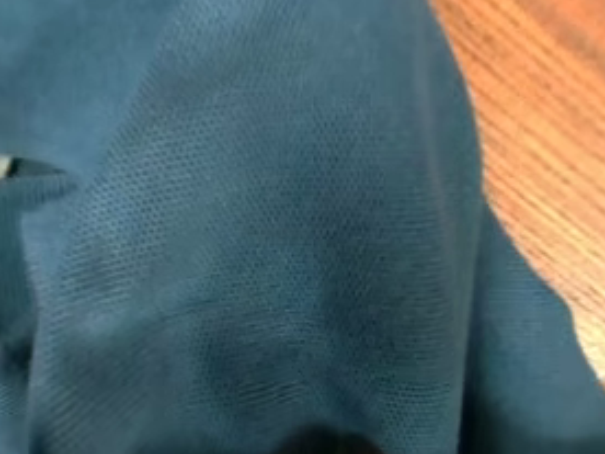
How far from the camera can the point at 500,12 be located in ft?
0.531

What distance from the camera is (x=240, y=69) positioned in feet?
0.400

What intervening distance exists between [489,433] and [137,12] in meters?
0.119

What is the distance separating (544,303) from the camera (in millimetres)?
169

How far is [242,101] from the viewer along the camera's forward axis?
0.122 meters

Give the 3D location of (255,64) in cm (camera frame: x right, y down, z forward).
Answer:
(-0.8, -2.8, 12.2)

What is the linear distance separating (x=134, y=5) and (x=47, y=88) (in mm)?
22

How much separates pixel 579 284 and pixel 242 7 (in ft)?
0.379

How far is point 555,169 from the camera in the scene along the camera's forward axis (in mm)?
178

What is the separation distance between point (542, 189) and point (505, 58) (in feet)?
0.109

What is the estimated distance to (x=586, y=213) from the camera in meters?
0.184

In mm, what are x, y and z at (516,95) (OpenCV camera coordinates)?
(46, -29, 169)

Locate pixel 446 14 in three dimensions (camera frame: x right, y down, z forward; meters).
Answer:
(0.029, -0.045, 0.158)

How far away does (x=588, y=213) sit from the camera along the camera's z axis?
0.184 meters

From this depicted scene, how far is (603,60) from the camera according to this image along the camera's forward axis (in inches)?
6.78

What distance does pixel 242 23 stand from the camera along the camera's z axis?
4.79 inches
